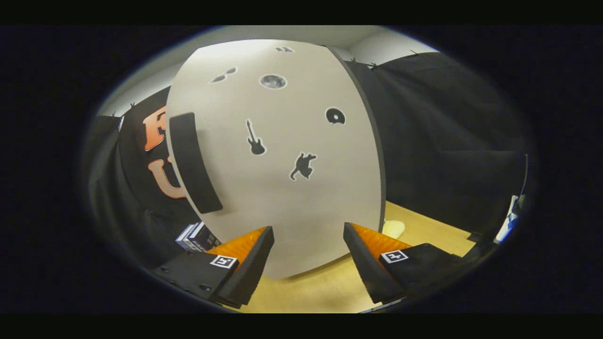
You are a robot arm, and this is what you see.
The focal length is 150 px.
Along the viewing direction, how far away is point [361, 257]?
About 99 mm.
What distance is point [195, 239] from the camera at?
Estimated at 364 mm.
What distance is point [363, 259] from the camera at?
Estimated at 93 mm.
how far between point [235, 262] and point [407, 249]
Best guess: 120 mm.
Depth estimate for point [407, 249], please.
Point [407, 249] sits about 80 mm away.
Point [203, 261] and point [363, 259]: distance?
It comes to 113 mm.
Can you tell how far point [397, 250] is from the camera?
The camera is 83 mm from point [397, 250].
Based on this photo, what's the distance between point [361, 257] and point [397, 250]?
I get 30 mm.
